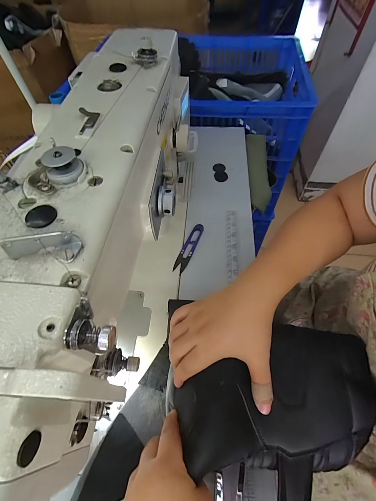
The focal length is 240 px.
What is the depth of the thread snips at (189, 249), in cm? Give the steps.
Edge pixels: (203, 225), (179, 273)
Physical size ≈ 9.2 cm
Size in the image = √((203 − 179)² + (273 − 225)²) = 54 px
Distance = focal length × physical size ÷ size in the image = 240 × 9.2 ÷ 54 = 40.9 cm
